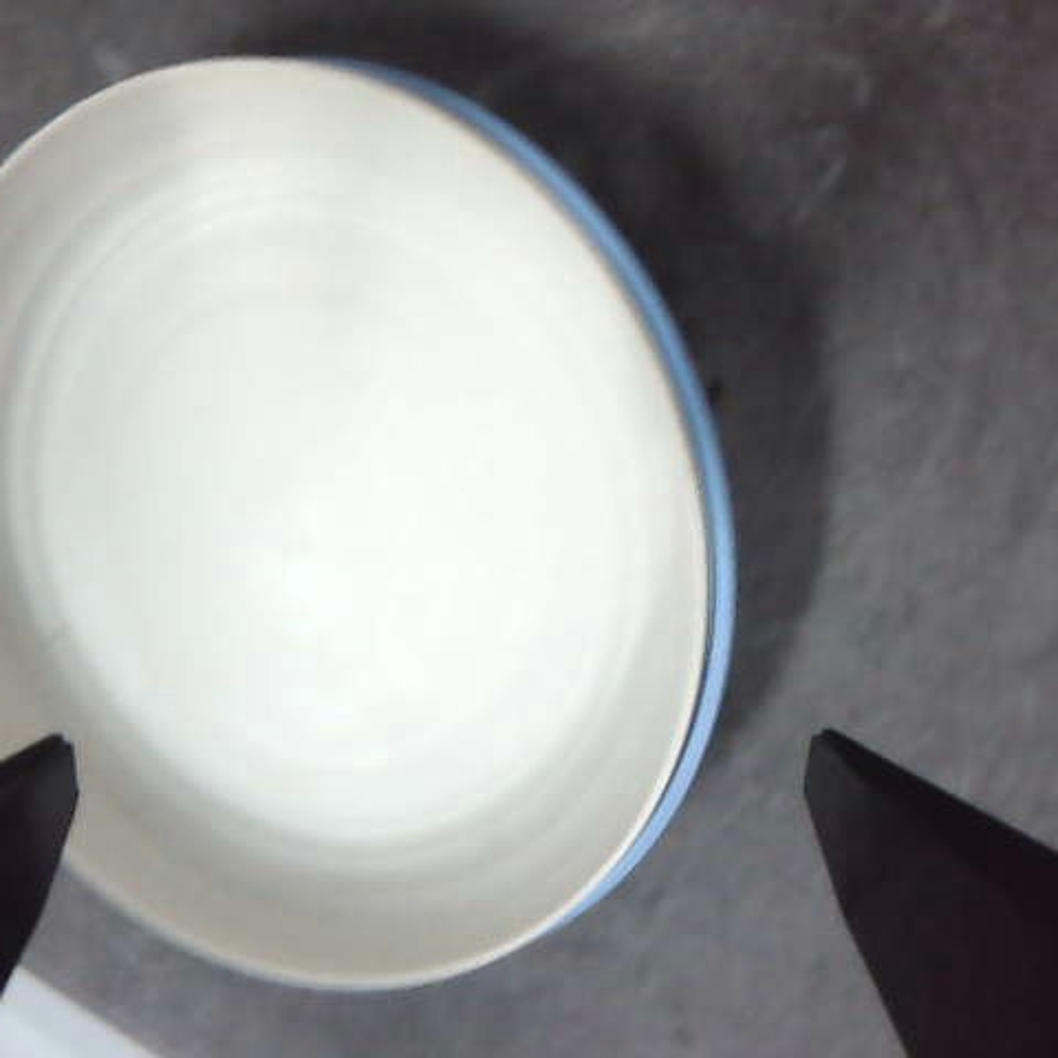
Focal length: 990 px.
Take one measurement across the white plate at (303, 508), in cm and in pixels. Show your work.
Physical span ≈ 20.5 cm
Edges: (135, 77), (493, 959)
Span in the image = √((493 − 135)² + (959 − 77)²) = 952 px
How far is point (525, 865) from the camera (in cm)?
22.8
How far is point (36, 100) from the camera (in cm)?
26.2
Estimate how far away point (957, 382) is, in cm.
17.6
